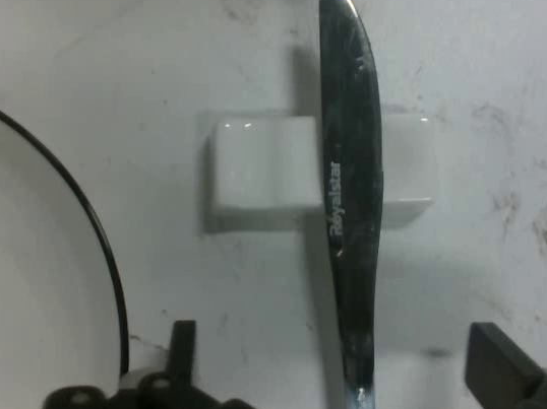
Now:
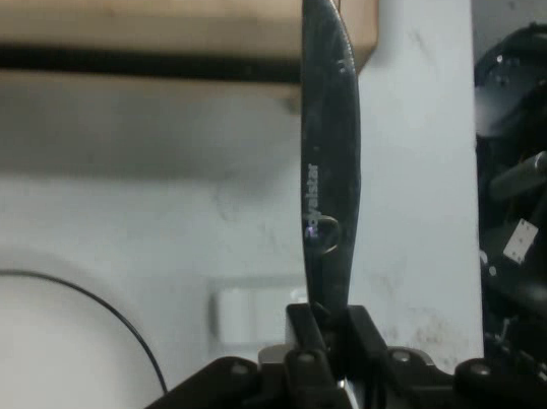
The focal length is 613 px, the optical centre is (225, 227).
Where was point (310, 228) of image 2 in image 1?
moved
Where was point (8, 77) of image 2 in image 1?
out of view
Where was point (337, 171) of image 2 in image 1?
moved
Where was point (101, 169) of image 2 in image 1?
out of view
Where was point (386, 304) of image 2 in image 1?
[501, 161]
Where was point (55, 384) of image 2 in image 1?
out of view
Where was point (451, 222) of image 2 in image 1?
out of view
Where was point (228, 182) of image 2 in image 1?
out of view
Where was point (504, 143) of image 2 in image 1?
out of view
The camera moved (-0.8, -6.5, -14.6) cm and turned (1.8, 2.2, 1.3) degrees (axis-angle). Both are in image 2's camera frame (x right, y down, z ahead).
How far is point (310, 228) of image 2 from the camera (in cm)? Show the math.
Same point in image 1: it moved, so can't triangulate
Depth by eye ~ 17.8 cm
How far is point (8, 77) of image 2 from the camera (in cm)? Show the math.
Same point in image 1: out of view, so can't triangulate
Depth by eye ~ 32.8 cm
